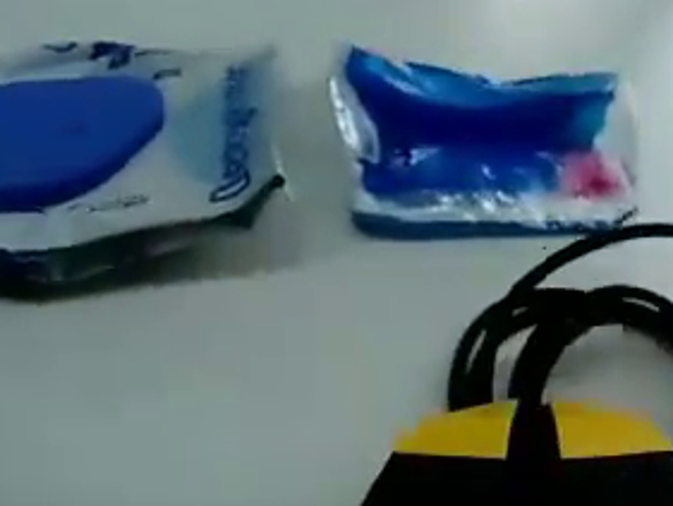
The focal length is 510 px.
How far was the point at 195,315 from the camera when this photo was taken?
0.510ft

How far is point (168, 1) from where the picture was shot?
0.273m

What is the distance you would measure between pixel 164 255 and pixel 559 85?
17.7cm

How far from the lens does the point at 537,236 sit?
191 millimetres

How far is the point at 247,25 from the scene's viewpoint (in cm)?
26.4

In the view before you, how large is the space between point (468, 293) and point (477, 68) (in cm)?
15.7

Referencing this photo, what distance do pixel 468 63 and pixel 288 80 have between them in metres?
0.108

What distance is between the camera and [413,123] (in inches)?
7.78

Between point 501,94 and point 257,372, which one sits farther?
point 501,94

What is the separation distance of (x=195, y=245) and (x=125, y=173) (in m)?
0.040

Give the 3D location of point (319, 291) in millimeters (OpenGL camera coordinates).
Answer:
(-6, -12, -166)

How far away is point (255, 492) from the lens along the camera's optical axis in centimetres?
12.5

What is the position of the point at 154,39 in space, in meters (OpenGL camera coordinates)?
(-0.105, 0.105, -0.244)

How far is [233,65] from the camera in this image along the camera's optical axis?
216 mm

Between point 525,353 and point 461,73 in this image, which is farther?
point 461,73

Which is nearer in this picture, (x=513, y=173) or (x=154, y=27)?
(x=513, y=173)

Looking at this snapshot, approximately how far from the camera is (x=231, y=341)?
0.151 meters
